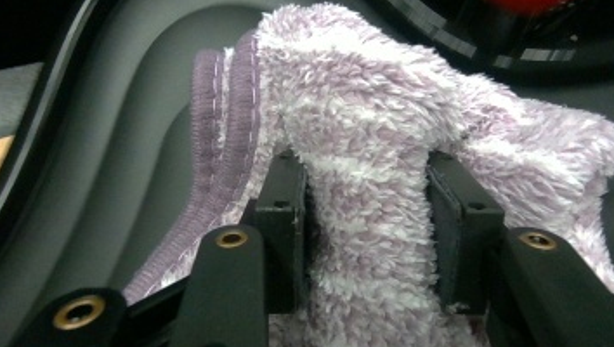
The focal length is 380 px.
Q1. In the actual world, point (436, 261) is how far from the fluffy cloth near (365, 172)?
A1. 2.6 centimeters

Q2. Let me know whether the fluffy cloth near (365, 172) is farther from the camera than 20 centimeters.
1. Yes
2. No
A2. 2. No

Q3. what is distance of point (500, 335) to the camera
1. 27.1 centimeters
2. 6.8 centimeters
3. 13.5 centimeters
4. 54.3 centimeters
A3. 2. 6.8 centimeters

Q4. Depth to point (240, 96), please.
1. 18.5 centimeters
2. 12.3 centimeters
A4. 2. 12.3 centimeters

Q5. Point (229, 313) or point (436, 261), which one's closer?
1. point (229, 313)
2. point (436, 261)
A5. 1. point (229, 313)

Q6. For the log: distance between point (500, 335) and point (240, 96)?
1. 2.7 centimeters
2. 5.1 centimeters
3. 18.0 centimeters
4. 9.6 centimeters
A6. 4. 9.6 centimeters

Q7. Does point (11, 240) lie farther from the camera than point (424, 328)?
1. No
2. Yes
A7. 2. Yes

